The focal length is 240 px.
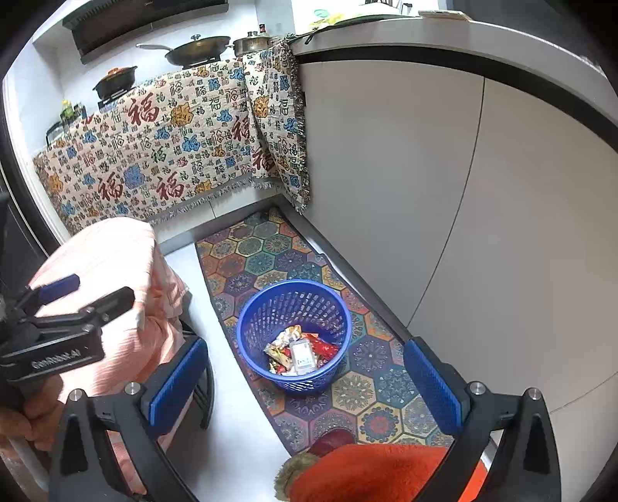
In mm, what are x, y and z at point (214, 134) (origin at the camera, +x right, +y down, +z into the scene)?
(-356, -515, 785)

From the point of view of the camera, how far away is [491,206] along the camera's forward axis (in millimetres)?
271

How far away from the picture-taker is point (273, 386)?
613mm

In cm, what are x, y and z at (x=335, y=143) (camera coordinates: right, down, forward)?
(7.8, -32.1, 56.4)

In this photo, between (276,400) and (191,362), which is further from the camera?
(276,400)

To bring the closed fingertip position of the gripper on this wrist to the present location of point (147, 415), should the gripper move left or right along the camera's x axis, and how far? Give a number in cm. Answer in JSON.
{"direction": "left", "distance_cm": 5.2}

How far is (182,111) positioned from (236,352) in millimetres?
878

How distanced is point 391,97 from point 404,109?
37mm

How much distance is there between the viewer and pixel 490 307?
1.091 feet

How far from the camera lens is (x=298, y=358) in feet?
2.023

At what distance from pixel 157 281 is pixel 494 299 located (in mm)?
655

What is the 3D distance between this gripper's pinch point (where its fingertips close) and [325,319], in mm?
515

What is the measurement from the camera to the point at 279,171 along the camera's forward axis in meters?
0.847

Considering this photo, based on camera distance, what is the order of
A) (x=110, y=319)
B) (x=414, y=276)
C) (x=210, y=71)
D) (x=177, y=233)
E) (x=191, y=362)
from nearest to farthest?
(x=191, y=362), (x=110, y=319), (x=414, y=276), (x=210, y=71), (x=177, y=233)

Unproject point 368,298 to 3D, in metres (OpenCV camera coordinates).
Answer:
(0.214, 0.111, 0.783)

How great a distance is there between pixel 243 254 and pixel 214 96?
0.675m

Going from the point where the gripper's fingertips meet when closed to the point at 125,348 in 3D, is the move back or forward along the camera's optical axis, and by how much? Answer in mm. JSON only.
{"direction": "forward", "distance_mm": 128}

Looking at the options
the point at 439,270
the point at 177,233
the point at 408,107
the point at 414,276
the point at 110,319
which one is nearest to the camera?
the point at 110,319

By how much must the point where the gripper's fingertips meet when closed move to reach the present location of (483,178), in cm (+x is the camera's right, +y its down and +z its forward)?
(26.5, -16.8, 13.7)

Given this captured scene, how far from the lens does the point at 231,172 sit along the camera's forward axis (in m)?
0.931

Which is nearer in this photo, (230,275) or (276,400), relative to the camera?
(276,400)

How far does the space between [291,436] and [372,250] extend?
0.554 m

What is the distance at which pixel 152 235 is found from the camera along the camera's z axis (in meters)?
0.433

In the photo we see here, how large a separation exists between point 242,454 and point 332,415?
0.908ft

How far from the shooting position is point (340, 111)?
0.483 m

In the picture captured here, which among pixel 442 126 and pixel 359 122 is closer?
pixel 442 126

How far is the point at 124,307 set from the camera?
0.945 ft
